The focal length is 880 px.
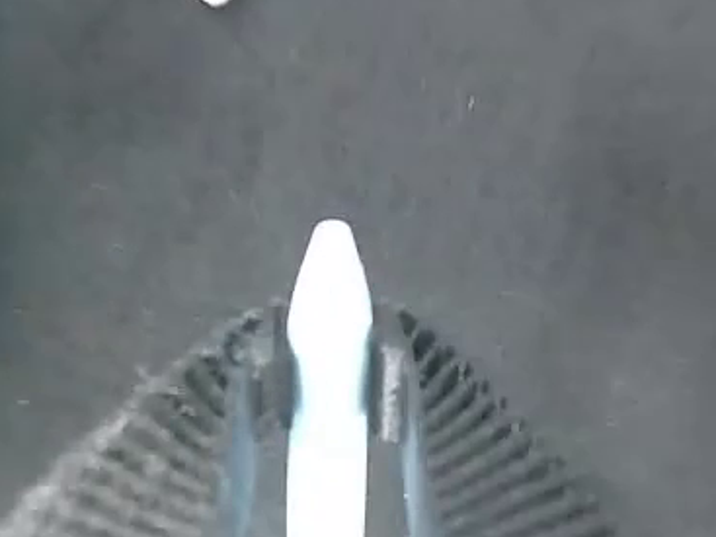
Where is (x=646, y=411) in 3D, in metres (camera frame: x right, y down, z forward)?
(0.078, 0.039, 0.237)

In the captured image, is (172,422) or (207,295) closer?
(172,422)

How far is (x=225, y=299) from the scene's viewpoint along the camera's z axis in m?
0.23

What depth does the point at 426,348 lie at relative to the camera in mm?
131

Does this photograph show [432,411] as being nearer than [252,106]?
Yes

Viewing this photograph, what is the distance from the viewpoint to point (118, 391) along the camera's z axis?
0.23m

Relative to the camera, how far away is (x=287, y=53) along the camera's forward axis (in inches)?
8.42

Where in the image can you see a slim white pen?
[328,272]

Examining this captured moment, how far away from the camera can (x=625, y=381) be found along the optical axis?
235mm

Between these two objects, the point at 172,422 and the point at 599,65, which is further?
the point at 599,65

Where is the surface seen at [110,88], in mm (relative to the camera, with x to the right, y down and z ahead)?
(-60, -44, 215)

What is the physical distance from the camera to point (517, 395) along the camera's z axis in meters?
0.23

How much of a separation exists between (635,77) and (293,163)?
0.292 ft

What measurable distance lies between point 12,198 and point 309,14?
85 millimetres

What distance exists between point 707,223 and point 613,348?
0.135ft

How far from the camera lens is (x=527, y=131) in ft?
0.72

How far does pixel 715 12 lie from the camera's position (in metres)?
0.21

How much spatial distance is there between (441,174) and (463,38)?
1.35 inches
